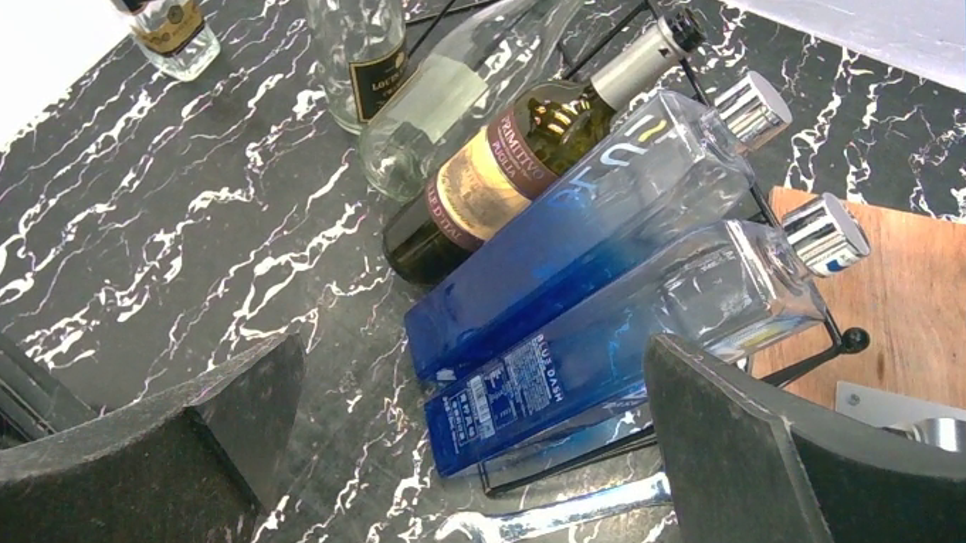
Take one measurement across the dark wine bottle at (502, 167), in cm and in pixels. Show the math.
True span ≈ 28.3 cm
Opposite edges: (393, 266), (677, 12)
Span in the image = √((677 − 393)² + (266 − 12)²) = 381 px
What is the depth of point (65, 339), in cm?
55.6
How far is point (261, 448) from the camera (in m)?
0.121
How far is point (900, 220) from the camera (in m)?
0.529
